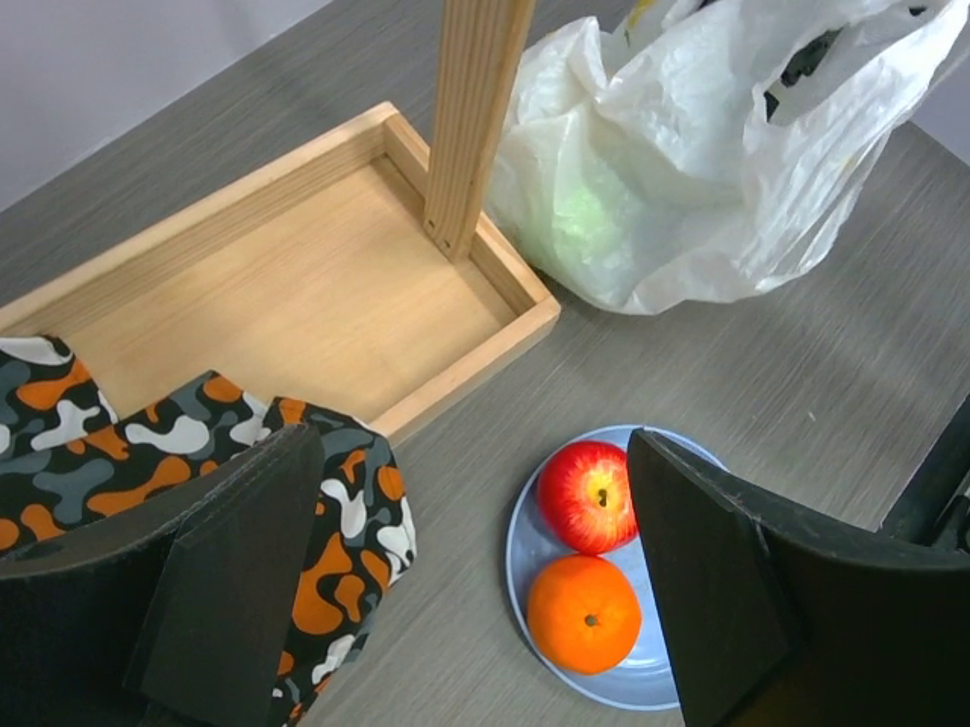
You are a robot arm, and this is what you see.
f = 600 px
distance camera the light-blue plate
(in mm) Answer in a sentence.
Answer: The depth of the light-blue plate is 420 millimeters.
Is the orange fruit more than 120 millimeters wide, edge to edge? Reply YES or NO.
Answer: NO
